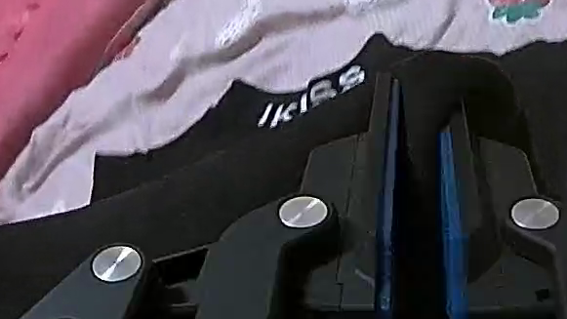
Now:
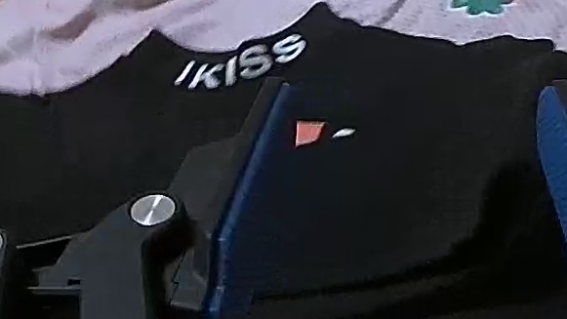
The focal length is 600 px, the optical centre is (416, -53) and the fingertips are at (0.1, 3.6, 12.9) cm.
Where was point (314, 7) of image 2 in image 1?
[371, 38]
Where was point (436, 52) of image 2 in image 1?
[479, 64]
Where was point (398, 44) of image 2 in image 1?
[446, 62]
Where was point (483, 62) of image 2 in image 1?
[518, 68]
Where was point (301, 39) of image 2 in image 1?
[361, 70]
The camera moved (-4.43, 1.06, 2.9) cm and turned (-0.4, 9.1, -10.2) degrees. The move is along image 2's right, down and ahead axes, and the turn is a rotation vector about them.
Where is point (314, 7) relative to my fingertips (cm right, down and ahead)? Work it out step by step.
Match in image 1: (371, 38)
Lens distortion: small
Corrected for the turn = (371, 38) rotated by (0.4, -9.1, 10.2) degrees = (258, 18)
Parallax in x = 258 - 314 = -56 px
Pixels from centre = 258 - 416 = -158 px
Depth = (focal length * move right - pixels from centre * move ahead) / parallax = (600 * (-4.43) - (-158) * 2.9) / (-56) = (-2658 - (-458.2)) / (-56) = -2199.8 / (-56) = 39.3 cm
Right of the camera = (x - centre x) * depth / focal length = (314 - 416) * 39.3 / 600 = -6.7 cm
Down from the camera = (y - centre y) * depth / focal length = (7 - (-53)) * 39.3 / 600 = 3.9 cm
From the fingertips = (right, down, depth) - fingertips = (-6.7, 3.9, 39.3) - (0.1, 3.6, 12.9) = (-6.8, 0.3, 26.4) cm
Between the fingers? no
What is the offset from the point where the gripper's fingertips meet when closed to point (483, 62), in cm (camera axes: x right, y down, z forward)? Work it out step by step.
Match in image 1: (518, 68)
Lens distortion: small
Corrected for the turn = (518, 68) rotated by (0.4, -9.1, 10.2) degrees = (400, 70)
Parallax in x = 400 - 483 = -83 px
Pixels from centre = 400 - 416 = -16 px
Depth = (focal length * move right - pixels from centre * move ahead) / parallax = (600 * (-4.43) - (-16) * 2.9) / (-83) = (-2658 - (-46.4)) / (-83) = -2611.6 / (-83) = 31.5 cm
Right of the camera ≈ 3.6 cm
Down from the camera ≈ 6.2 cm
From the fingertips = (right, down, depth) - fingertips = (3.6, 6.2, 31.5) - (0.1, 3.6, 12.9) = (3.5, 2.6, 18.6) cm
Between the fingers? no
